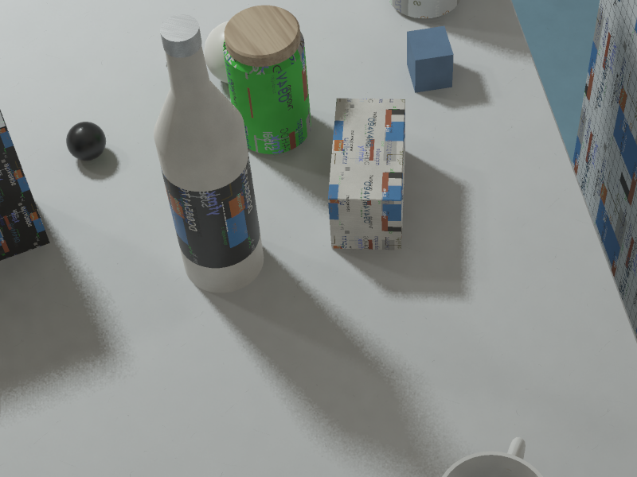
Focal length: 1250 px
the bottle at <206, 168> depth estimate:
1.03 metres
the block at <429, 59> depth estimate:
1.27 metres
the jar at <268, 77> depth estimate:
1.17 metres
the box at <367, 174> depth estimate:
1.15 metres
the point at <599, 71> depth estimate:
2.02 metres
the point at <159, 153> depth estimate:
1.04 metres
the jar at <268, 77>–the block at <429, 59> distance:
0.19 metres
